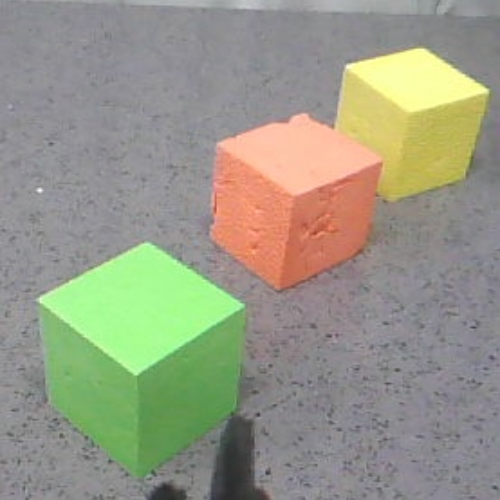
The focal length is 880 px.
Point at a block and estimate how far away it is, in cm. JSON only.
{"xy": [141, 334], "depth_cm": 34.2}
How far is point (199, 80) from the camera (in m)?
0.633
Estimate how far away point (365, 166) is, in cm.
44.4
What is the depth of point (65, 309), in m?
0.350
